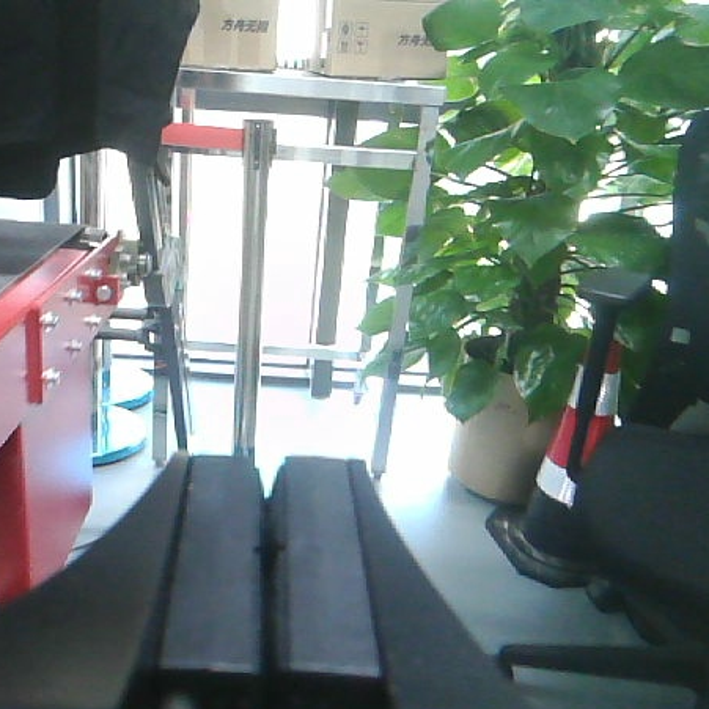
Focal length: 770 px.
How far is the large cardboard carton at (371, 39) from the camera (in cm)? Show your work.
Real span ≈ 20.4 cm
Opposite edges: (327, 39), (426, 39)
Span in pixels = 426 - 327 = 99 px
Depth = focal length · real span / span in pixels = 770 · 20.4 / 99 = 158.7 cm
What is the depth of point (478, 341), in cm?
181.5
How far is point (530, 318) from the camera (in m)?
1.671
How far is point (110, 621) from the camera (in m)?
0.074
